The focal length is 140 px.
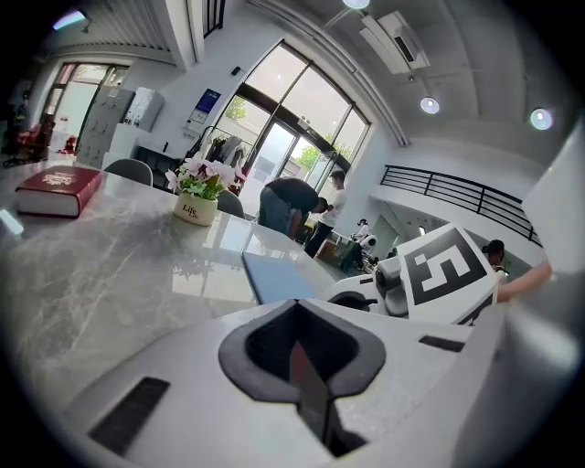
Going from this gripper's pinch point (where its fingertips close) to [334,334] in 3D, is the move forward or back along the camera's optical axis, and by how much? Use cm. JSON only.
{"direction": "back", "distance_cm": 4.7}

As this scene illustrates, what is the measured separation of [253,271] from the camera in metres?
0.281

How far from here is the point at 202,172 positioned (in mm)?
303

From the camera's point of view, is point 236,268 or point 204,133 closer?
point 236,268

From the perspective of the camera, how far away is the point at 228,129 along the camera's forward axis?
2.345 metres

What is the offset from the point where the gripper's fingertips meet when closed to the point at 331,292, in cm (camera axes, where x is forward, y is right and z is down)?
(5.2, 3.9, 2.3)

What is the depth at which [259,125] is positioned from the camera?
256.3 cm

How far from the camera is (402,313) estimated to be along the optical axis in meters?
0.083

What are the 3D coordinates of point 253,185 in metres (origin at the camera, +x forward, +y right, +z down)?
(3.062, -0.935, -1.109)

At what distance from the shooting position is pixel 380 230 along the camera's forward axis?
4738mm

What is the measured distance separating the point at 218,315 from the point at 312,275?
0.312m

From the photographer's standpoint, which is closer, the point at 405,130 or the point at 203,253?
the point at 203,253

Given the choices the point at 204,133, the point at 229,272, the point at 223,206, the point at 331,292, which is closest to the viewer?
the point at 331,292

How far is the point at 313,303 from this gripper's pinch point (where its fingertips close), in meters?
0.016

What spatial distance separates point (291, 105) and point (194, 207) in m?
3.687

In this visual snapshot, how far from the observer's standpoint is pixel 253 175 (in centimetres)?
297.9

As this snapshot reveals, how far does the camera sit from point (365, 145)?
352.2cm

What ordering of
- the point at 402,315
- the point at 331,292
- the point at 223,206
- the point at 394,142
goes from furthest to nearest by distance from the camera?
the point at 394,142 > the point at 223,206 > the point at 331,292 > the point at 402,315

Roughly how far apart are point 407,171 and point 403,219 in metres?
1.816

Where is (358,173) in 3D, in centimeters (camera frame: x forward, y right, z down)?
(370.4, 193.0, -176.7)

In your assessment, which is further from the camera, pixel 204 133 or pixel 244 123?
pixel 244 123

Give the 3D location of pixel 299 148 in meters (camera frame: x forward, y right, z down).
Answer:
(3.194, 0.142, -2.138)

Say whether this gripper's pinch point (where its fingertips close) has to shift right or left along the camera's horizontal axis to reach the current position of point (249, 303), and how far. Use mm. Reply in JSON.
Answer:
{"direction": "left", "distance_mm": 81}

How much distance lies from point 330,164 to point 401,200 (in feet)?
8.034

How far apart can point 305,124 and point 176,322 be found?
390.4cm

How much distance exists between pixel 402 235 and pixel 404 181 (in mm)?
2696

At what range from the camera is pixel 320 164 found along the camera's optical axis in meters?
3.300
